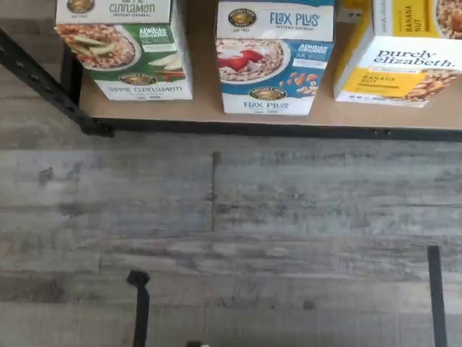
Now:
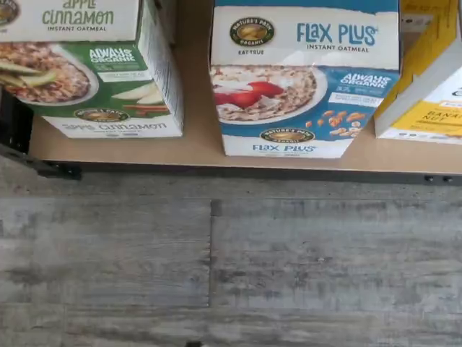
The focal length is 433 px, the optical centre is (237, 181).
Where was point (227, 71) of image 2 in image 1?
[227, 42]
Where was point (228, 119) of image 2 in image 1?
[227, 80]
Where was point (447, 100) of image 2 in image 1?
[372, 65]
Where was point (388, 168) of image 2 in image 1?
[343, 123]
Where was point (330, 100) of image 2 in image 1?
[293, 64]
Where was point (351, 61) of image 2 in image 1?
[303, 36]
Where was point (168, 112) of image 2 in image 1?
[184, 77]
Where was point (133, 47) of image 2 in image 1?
[167, 27]
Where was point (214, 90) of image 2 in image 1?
[218, 55]
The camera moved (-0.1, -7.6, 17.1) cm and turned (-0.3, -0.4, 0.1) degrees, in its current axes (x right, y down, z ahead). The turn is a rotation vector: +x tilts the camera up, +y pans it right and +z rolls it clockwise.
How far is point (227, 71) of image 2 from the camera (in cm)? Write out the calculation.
In image 1: (227, 42)
Lens distortion: small
Without the rotation = (227, 42) rotated by (0.3, 0.4, -0.1) degrees = (230, 40)
Parallax in y = 40 − 71 = -31 px
Pixels from centre = 40 − 181 = -141 px
Depth = (focal length × move down − pixels from centre × move ahead) ÷ parallax = (433 × (-7.6) − (-141) × 17.1) ÷ (-31) = (-3290.8 − (-2411.1)) ÷ (-31) = -879.7 ÷ (-31) = 28.4 cm
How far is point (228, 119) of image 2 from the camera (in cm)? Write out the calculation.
In image 1: (227, 80)
Lens distortion: small
Without the rotation = (227, 80) rotated by (0.3, 0.4, -0.1) degrees = (230, 78)
Parallax in y = 78 − 119 = -41 px
Pixels from centre = 78 − 181 = -103 px
Depth = (focal length × move down − pixels from centre × move ahead) ÷ parallax = (433 × (-7.6) − (-103) × 17.1) ÷ (-41) = (-3290.8 − (-1761.3)) ÷ (-41) = -1529.5 ÷ (-41) = 37.3 cm
